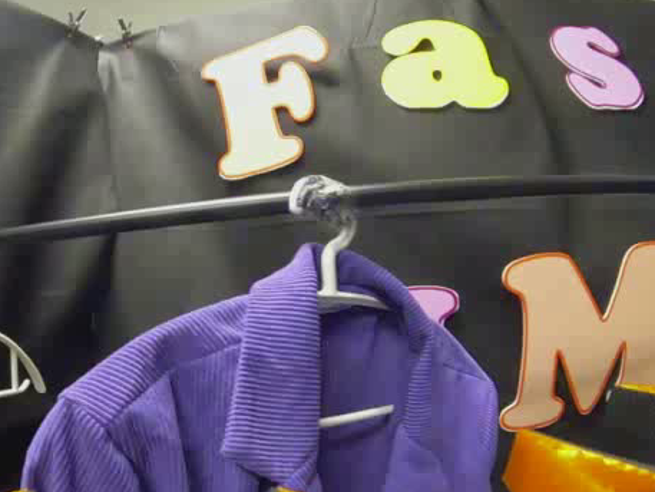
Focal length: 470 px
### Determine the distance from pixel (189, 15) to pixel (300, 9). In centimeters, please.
The actual distance between pixel (189, 15) and pixel (300, 9) is close to 29.7 centimetres.

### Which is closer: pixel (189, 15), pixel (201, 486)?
In this photo, of pixel (189, 15) and pixel (201, 486), the one closer to the camera is pixel (201, 486).

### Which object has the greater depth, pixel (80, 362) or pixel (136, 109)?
Out of pixel (80, 362) and pixel (136, 109), the one further from the camera is pixel (136, 109).

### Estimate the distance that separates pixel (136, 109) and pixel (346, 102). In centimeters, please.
The estimated distance from pixel (346, 102) to pixel (136, 109) is 41.5 centimetres.

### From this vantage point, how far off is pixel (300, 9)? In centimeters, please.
From where the picture was taken, pixel (300, 9) is about 82.4 centimetres away.

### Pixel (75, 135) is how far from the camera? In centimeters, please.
From the lens, pixel (75, 135) is about 73.0 centimetres away.

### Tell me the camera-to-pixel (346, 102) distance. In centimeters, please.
From the lens, pixel (346, 102) is about 76.4 centimetres away.

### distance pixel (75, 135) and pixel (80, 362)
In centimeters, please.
A straight line from pixel (75, 135) to pixel (80, 362) would be 47.5 centimetres long.

